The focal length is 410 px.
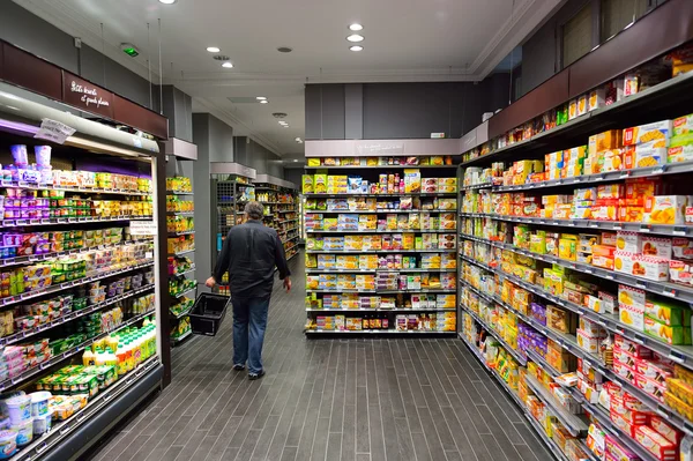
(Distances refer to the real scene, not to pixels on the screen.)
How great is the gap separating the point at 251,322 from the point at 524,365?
3092mm

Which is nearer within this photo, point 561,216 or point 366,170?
point 561,216

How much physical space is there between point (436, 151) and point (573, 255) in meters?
3.49

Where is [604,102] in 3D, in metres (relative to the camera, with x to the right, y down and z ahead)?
(1.76, -0.87, 2.78)

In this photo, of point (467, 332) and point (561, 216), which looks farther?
point (467, 332)

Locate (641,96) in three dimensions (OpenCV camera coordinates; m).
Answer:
(1.66, -0.75, 2.30)

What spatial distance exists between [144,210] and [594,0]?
5.08 meters

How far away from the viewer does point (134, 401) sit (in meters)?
3.95

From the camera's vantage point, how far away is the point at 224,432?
12.3 feet

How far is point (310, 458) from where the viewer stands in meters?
3.36

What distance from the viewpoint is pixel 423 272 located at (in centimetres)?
665

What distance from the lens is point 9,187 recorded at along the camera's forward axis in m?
2.99

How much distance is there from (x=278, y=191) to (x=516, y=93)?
442 inches

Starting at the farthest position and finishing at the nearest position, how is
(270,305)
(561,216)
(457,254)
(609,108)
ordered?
(270,305)
(457,254)
(561,216)
(609,108)

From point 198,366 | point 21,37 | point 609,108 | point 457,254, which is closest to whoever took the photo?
point 609,108

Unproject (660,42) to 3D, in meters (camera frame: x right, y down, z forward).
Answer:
(1.65, -0.99, 2.15)

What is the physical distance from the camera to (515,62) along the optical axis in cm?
614

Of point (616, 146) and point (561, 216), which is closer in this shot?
point (616, 146)

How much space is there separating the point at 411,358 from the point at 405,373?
558 millimetres

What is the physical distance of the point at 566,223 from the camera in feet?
10.7

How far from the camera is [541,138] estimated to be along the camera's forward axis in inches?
145

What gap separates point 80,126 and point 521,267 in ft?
13.7

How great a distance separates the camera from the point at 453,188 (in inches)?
257
